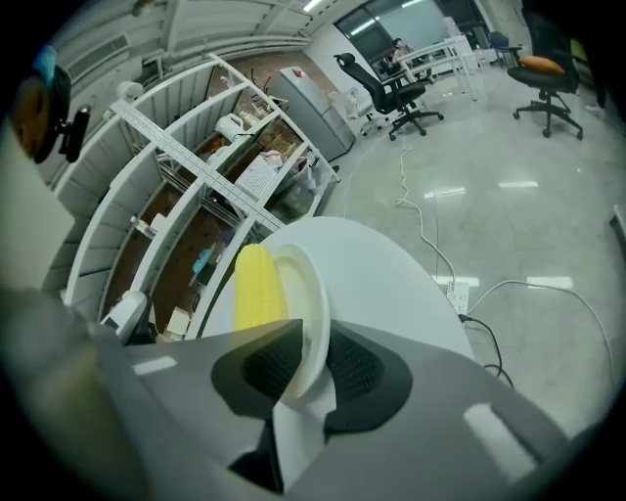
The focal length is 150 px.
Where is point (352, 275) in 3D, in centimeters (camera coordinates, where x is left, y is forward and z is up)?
(-3.5, 13.1, -2.5)

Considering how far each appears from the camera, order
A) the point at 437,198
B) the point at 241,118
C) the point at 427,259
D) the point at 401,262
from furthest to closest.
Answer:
the point at 241,118
the point at 437,198
the point at 427,259
the point at 401,262

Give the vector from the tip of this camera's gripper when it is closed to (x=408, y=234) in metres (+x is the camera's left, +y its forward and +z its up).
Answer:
(-0.543, 0.658, 0.134)

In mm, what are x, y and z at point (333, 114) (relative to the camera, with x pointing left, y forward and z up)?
(-266, 1706, 1933)

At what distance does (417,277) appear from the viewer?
92 millimetres

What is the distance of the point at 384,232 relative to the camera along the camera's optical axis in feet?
2.894

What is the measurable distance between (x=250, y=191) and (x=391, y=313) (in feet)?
3.645

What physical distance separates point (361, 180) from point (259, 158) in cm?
94.8

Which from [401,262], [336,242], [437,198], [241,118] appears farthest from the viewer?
[241,118]

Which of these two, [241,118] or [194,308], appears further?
[241,118]

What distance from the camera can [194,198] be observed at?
2.535ft

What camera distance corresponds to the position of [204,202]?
118.3 centimetres

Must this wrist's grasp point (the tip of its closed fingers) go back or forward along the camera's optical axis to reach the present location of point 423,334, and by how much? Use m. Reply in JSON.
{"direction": "back", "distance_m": 0.031}

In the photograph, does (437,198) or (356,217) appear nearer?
(437,198)

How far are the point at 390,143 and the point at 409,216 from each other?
1.162 meters

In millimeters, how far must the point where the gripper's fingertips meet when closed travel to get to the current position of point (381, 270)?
71

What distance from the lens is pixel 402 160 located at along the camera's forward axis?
3.573 ft

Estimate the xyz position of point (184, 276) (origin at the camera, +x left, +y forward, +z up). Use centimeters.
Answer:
(121.5, 110.8, -26.1)

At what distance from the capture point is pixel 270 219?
41.38 inches

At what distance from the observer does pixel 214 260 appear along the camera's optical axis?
0.885 metres

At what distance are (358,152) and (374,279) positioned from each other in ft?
7.063

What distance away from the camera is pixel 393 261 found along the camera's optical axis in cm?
11.0

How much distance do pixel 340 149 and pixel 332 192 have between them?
0.901 m

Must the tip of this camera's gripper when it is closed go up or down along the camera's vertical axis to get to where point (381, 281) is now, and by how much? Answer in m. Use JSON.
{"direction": "up", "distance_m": 0.027}

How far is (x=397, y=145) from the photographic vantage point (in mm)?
1253

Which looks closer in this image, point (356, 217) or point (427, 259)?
point (427, 259)

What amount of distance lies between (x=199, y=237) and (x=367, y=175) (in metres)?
1.736
